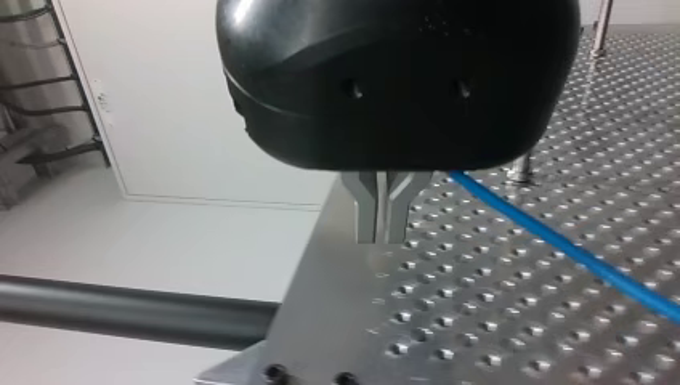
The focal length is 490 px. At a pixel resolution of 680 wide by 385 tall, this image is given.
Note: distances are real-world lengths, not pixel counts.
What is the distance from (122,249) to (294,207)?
1.725ft

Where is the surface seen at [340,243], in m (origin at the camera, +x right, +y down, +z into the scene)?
(-0.003, 0.021, 0.294)

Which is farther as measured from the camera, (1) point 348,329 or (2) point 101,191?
(2) point 101,191

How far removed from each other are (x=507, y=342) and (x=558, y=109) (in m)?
0.300

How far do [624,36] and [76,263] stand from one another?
56.28 inches

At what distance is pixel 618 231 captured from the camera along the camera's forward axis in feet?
0.945

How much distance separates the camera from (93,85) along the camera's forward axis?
4.865ft

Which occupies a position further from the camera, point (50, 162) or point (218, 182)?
point (50, 162)

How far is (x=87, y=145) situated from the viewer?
183.5 cm

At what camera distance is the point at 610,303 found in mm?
239

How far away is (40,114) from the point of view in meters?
1.765

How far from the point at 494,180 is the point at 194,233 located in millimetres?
1287

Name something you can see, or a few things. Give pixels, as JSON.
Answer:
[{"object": "cable", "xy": [562, 244]}]

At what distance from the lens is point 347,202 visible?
332 mm

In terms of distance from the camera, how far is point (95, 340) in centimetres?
116.5

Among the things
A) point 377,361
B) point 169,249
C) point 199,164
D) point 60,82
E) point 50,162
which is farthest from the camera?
point 50,162

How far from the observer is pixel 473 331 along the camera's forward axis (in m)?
0.228

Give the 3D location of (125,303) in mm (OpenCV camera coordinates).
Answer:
(-134, 59, 297)
